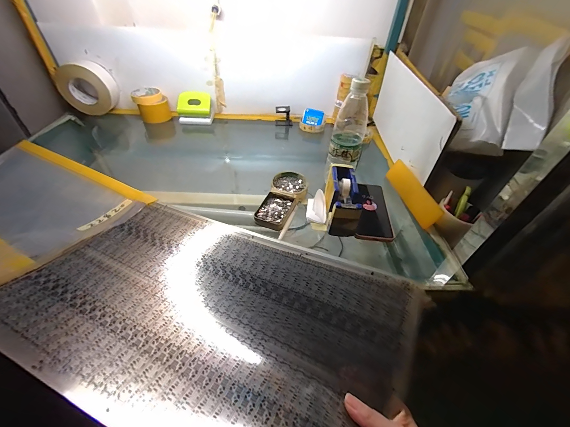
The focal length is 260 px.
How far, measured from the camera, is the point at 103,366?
28.0 centimetres

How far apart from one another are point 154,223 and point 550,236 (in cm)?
64.2

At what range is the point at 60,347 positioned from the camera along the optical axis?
29.4 cm

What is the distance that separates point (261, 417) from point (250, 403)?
1.8cm

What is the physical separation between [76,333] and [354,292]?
1.153 feet

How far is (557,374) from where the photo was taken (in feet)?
2.370

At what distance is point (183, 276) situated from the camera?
0.405 meters

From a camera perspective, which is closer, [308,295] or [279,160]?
[308,295]

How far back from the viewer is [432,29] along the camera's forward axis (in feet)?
2.761

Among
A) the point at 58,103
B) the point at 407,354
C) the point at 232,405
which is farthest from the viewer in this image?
the point at 58,103

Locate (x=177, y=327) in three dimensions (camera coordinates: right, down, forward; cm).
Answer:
(-14.2, 15.1, 33.6)

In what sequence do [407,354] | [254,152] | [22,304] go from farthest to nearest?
1. [254,152]
2. [22,304]
3. [407,354]

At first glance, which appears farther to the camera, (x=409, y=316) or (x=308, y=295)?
(x=308, y=295)

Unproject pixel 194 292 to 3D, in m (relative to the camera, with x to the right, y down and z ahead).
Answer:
(-0.136, 0.119, 0.385)

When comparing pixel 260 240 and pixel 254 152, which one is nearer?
pixel 260 240

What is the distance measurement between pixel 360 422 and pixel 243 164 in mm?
913

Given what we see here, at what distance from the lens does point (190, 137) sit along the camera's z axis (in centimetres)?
91.6

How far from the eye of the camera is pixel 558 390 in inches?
28.39

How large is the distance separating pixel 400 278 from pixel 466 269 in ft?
0.660

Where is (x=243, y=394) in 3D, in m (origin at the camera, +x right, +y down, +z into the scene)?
(-0.044, 0.196, 0.277)

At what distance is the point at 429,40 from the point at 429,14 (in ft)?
0.246

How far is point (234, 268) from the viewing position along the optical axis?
1.350 ft

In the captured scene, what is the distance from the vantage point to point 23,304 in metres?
0.331
